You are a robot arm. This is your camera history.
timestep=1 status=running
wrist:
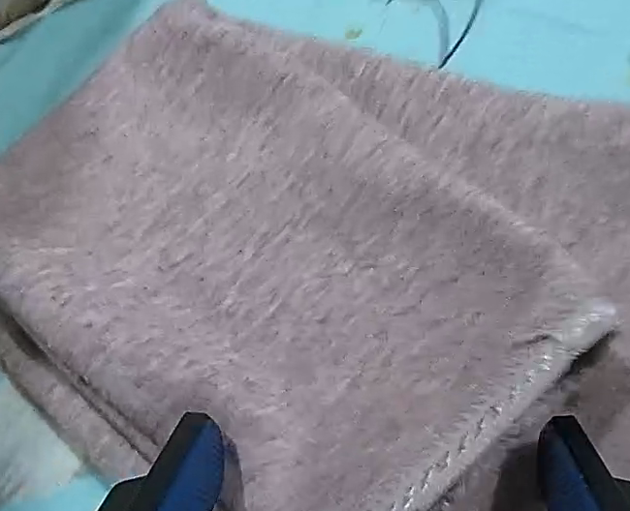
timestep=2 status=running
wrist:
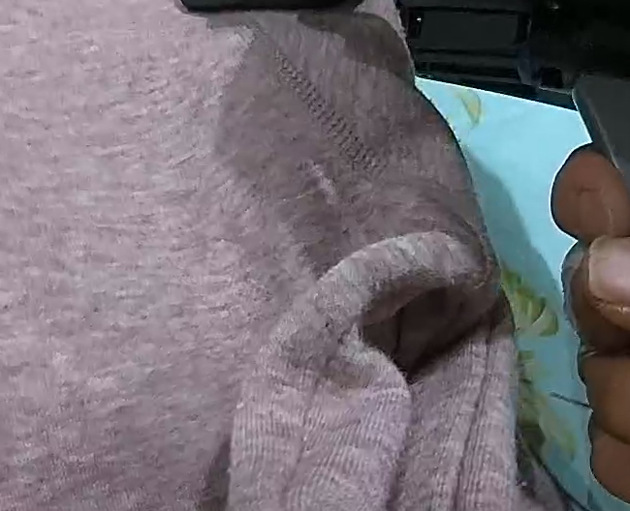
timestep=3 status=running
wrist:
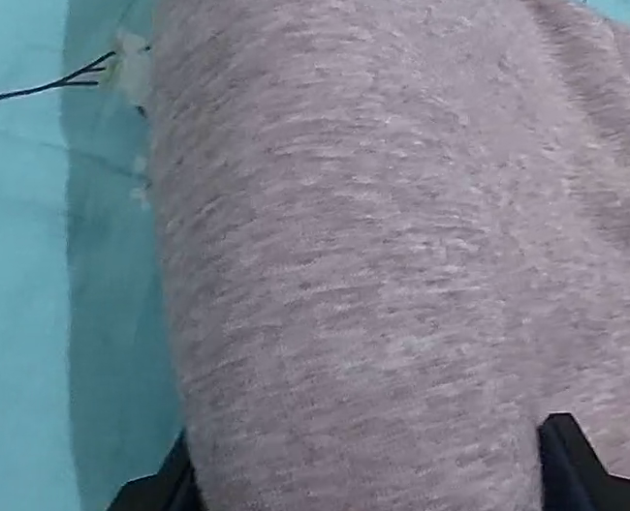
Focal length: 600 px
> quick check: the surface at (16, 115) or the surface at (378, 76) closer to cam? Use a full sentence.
Between the surface at (16, 115) and the surface at (378, 76), the lens is nearest to the surface at (378, 76).
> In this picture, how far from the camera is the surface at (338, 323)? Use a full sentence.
In camera coordinates, the surface at (338, 323) has a depth of 86 mm.
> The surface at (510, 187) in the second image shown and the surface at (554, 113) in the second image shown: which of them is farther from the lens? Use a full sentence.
Of the surface at (510, 187) in the second image shown and the surface at (554, 113) in the second image shown, the one sitting further away is the surface at (554, 113) in the second image shown.
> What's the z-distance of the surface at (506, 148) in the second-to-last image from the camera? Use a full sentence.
From the look of it, the surface at (506, 148) in the second-to-last image is 234 mm from the camera.
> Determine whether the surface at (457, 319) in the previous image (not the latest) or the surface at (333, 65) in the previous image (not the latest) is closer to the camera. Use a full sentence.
When the surface at (457, 319) in the previous image (not the latest) and the surface at (333, 65) in the previous image (not the latest) are compared by distance to the camera, the closer is the surface at (457, 319) in the previous image (not the latest).
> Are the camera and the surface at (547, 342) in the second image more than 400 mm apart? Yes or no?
no
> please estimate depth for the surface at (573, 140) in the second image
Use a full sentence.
The camera depth at the surface at (573, 140) in the second image is 255 mm.
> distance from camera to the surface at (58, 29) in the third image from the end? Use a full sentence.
The distance from the camera to the surface at (58, 29) in the third image from the end is 250 mm.
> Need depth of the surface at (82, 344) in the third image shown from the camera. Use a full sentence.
The camera sees the surface at (82, 344) in the third image shown at a depth of 122 mm.
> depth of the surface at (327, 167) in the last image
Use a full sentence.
Measured from the camera, the surface at (327, 167) in the last image is 95 mm away.
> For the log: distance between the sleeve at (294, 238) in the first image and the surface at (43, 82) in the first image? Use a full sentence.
The real-world distance between the sleeve at (294, 238) in the first image and the surface at (43, 82) in the first image is approximately 161 mm.
